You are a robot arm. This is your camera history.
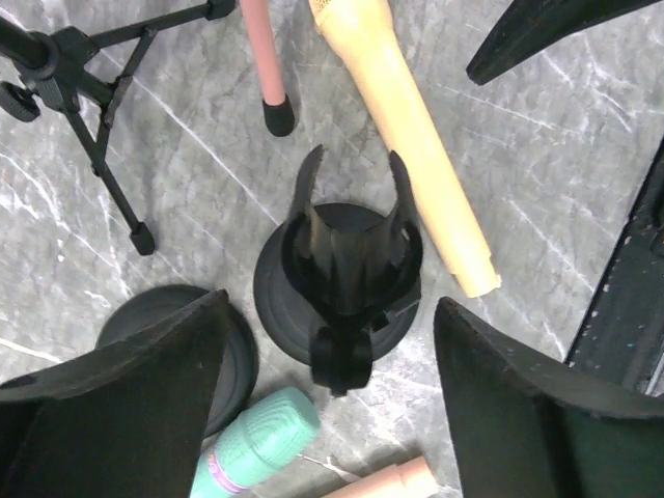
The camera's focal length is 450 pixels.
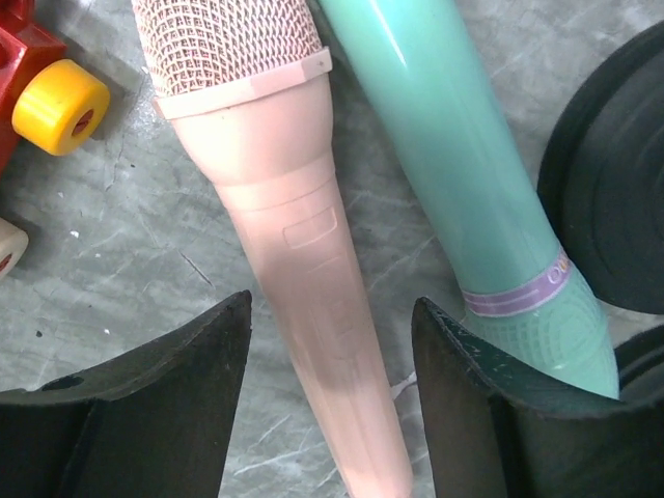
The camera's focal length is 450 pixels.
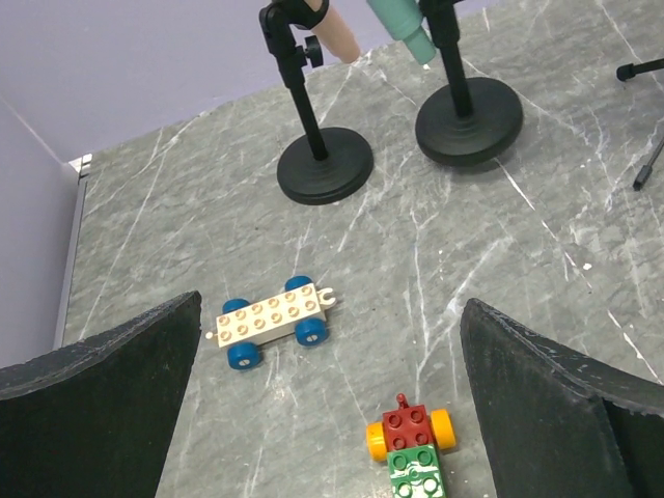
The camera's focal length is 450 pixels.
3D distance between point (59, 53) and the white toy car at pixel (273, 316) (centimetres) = 47.3
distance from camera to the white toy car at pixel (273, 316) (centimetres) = 39.9
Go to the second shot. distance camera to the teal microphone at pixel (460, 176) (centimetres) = 12.7
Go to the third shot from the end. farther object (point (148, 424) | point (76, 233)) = point (76, 233)
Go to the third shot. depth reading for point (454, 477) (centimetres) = 31.6
